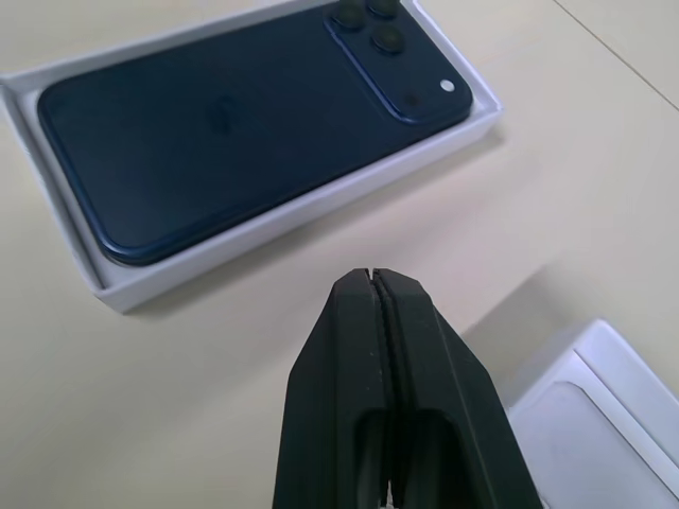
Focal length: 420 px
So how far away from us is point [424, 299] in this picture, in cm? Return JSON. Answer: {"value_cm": 7.7}
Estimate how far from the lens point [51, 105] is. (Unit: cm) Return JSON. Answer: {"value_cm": 14.2}
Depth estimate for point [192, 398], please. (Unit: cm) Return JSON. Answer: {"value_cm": 12.8}
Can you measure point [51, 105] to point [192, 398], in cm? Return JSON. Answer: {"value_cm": 11.0}
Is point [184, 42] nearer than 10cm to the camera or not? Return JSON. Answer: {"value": false}
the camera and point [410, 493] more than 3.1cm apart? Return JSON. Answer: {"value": true}
